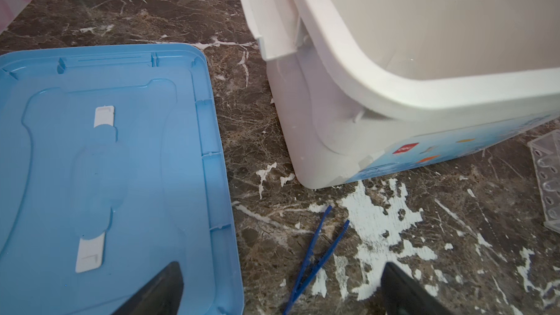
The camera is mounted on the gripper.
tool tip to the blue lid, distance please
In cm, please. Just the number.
19.7

